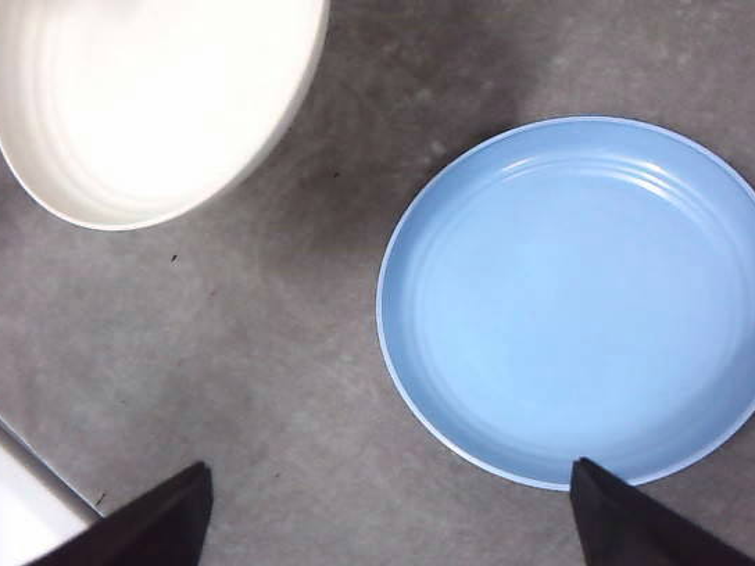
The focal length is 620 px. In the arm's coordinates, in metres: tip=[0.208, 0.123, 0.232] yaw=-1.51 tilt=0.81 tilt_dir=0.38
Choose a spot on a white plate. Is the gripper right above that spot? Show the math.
White plate: pixel (146, 97)
Where the gripper would land: (521, 547)
Gap right in the image ≈ -0.156 m
Gap up in the image ≈ 0.205 m
Image right, in the arm's axes = (cos(yaw), sin(yaw)) = (cos(-1.51), sin(-1.51)) = (0.061, -0.998)
Image up, in the arm's axes = (-sin(yaw), cos(yaw)) = (0.998, 0.061)
Move = gap right · image right + gap up · image up = -0.156 · (0.061, -0.998) + 0.205 · (0.998, 0.061) = (0.195, 0.168) m
New position = tip + move = (0.208, 0.123) + (0.195, 0.168) = (0.403, 0.291) m
Length of the move = √(0.195² + 0.168²) = 0.257 m
Lined up (within 0.02 m)? 0.257 ≥ 0.02, so no
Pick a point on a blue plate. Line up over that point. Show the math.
Blue plate: pixel (584, 297)
Where the gripper would land: (521, 547)
Gap right in the image ≈ 0.043 m
Gap up in the image ≈ 0.124 m
Image right, in the arm's axes = (cos(yaw), sin(yaw)) = (cos(-1.51), sin(-1.51)) = (0.061, -0.998)
Image up, in the arm's axes = (-sin(yaw), cos(yaw)) = (0.998, 0.061)
Move = gap right · image right + gap up · image up = 0.043 · (0.061, -0.998) + 0.124 · (0.998, 0.061) = (0.126, -0.035) m
New position = tip + move = (0.208, 0.123) + (0.126, -0.035) = (0.334, 0.088) m
Length of the move = √(0.126² + (-0.035)²) = 0.131 m
Lined up to begin with (within 0.02 m)? 0.131 ≥ 0.02, so no
